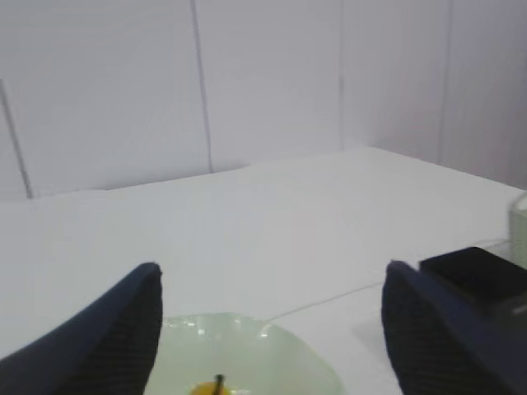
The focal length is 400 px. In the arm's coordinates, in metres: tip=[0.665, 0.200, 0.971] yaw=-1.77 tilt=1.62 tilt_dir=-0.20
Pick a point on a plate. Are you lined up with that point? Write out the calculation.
Plate: at (256, 359)
Going straight down, the gripper lands: below the picture
Error right in the picture ≈ -0.007 m
Error up in the picture ≈ 0.178 m
Picture right, in the arm's axes = (cos(yaw), sin(yaw)) = (cos(-1.77), sin(-1.77)) = (-0.198, -0.980)
Picture up, in the arm's axes = (-sin(yaw), cos(yaw)) = (0.980, -0.198)
Move = error right × picture right + error up × picture up = -0.007 × (-0.198, -0.980) + 0.178 × (0.980, -0.198) = (0.176, -0.028) m
Target = tip + move = (0.665, 0.200) + (0.176, -0.028) = (0.841, 0.172) m
Length of the move = √(0.176² + (-0.028)²) = 0.178 m
Lined up (within 0.02 m)? 0.178 ≥ 0.02, so no
